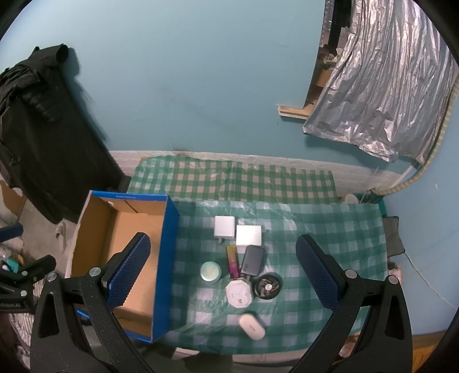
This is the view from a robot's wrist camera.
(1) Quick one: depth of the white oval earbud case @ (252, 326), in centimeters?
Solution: Around 27.9 cm.
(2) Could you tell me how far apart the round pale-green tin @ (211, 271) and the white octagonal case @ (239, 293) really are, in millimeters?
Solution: The distance is about 79 mm.
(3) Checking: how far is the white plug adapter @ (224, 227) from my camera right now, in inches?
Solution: 16.0 in or so.
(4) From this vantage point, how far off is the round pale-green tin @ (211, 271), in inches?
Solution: It's roughly 12.5 in from the lens.
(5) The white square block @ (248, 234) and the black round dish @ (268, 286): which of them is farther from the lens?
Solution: I'd go with the white square block.
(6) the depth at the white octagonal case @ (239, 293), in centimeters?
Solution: I'd estimate 31.5 cm.
